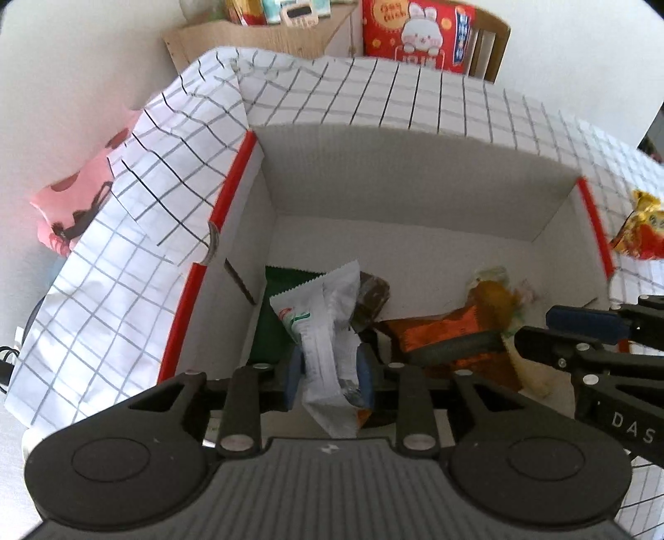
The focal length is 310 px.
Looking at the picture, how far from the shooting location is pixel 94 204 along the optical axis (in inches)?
13.46

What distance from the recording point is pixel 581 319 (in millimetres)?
132

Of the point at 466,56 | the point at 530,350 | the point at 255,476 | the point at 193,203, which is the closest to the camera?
the point at 255,476

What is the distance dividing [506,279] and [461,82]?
38.0 centimetres

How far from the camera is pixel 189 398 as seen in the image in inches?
2.99

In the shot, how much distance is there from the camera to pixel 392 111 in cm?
37.8

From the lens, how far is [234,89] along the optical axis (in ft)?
1.239

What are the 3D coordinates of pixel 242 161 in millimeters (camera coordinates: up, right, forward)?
(81, -60, 205)

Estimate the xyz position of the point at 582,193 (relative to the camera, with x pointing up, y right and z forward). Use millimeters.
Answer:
(67, 206, 182)

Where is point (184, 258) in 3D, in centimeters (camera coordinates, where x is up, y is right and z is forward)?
(1.9, -14.8, 29.6)

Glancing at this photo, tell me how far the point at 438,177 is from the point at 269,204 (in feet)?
0.492

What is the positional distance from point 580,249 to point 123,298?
424 mm

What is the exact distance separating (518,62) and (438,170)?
1041 mm

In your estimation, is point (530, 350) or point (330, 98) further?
point (330, 98)

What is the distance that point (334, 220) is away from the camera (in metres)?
0.296

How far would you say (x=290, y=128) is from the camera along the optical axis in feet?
0.703

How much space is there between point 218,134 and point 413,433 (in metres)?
0.409

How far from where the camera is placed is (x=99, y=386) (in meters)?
0.223

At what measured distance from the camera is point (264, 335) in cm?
24.0

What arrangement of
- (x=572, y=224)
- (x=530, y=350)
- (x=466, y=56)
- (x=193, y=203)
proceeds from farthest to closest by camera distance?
(x=466, y=56), (x=193, y=203), (x=572, y=224), (x=530, y=350)

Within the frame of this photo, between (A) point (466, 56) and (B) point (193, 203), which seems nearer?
(B) point (193, 203)

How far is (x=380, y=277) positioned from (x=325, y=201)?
85mm
